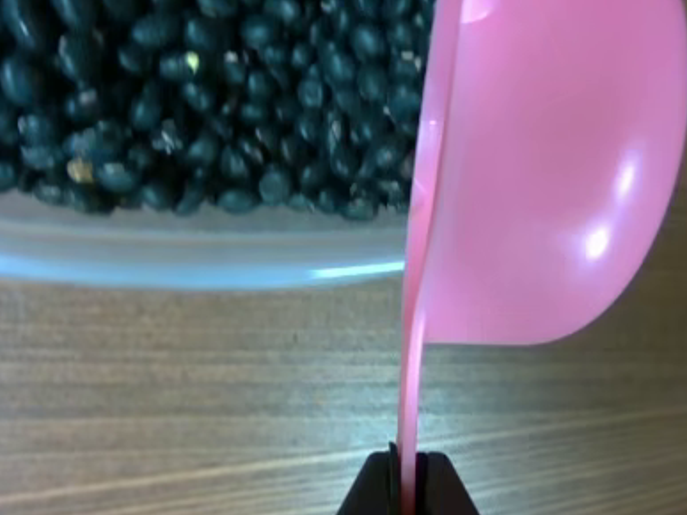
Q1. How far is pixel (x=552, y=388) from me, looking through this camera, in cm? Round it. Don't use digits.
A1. Twenty-seven centimetres

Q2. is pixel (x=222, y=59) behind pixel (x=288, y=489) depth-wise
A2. No

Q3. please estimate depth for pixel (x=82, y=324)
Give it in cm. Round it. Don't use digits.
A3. Twenty centimetres

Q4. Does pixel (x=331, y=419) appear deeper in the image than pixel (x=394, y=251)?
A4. Yes

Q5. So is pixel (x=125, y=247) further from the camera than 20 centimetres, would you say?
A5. No

